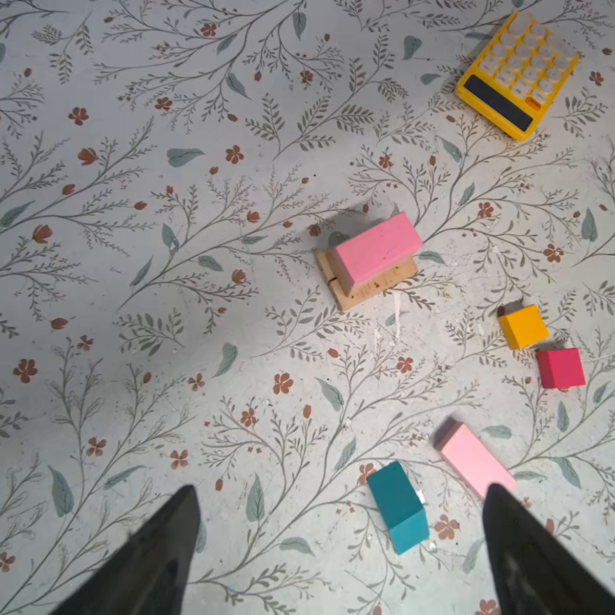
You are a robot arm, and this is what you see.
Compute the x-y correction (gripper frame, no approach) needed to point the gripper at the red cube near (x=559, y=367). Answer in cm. In the tool frame, pointing the fingers straight at the red cube near (x=559, y=367) calls for a shift of 19.1 centimeters right and 8.8 centimeters down.
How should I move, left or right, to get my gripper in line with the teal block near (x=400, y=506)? It's right for the teal block near (x=400, y=506).
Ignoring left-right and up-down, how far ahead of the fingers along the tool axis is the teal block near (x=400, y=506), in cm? 10.5 centimeters from the fingertips.
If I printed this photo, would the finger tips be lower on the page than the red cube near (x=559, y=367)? Yes.
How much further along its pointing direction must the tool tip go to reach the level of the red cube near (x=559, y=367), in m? I'd say 0.180 meters.
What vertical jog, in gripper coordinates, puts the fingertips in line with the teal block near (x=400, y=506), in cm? The TCP, moving up or down in the gripper's frame to center on the teal block near (x=400, y=506), needs to go 14.9 centimeters down.
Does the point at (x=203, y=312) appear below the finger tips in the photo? No.
